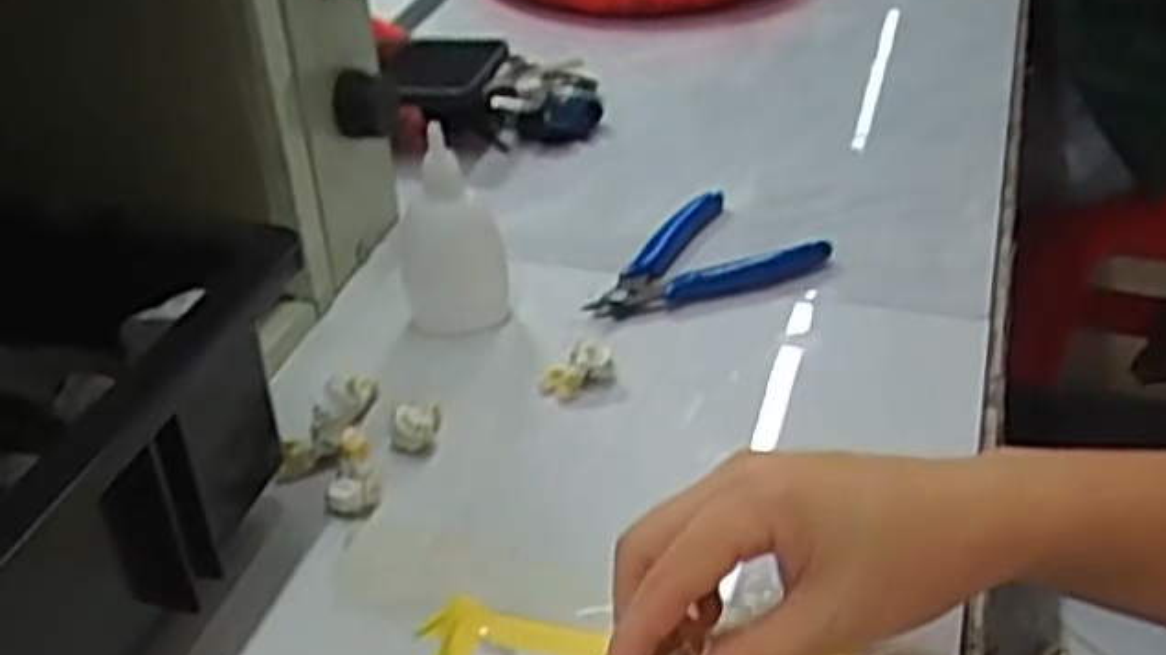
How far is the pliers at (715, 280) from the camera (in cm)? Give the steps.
Opposite edges: (582, 307), (831, 254)
Physical size parallel to the image plane ≈ 12.1 cm
Size in the image = √((831 - 582)² + (307 - 254)²) = 255 px
Focal length ≈ 1250 px
Depth = focal length × physical size / size in the image = 1250 × 12.1 / 255 = 59.3 cm
